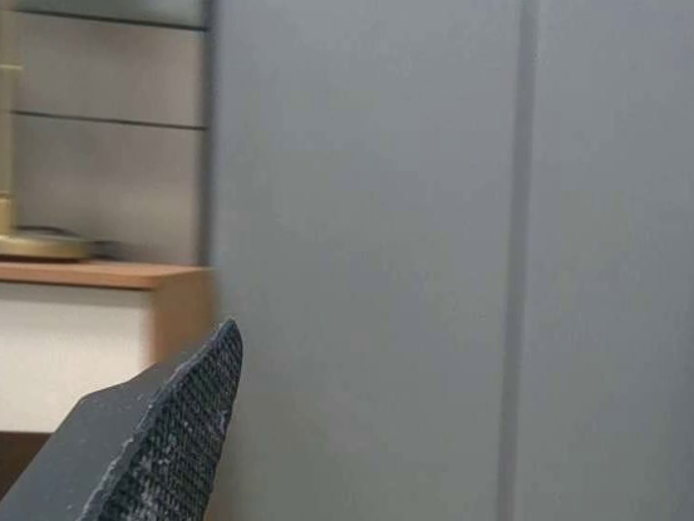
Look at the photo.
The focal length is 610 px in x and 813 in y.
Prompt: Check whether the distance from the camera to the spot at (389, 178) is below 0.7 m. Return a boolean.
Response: False

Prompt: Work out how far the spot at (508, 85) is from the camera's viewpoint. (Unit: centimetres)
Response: 92.8 cm, roughly.

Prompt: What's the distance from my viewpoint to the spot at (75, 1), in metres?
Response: That's 1.040 m.

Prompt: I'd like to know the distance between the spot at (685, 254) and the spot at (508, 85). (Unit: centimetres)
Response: Just about 33.7 cm.

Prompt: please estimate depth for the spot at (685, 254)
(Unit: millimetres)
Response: Roughly 884 mm.

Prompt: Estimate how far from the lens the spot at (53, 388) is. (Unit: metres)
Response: Somewhere near 0.789 m.

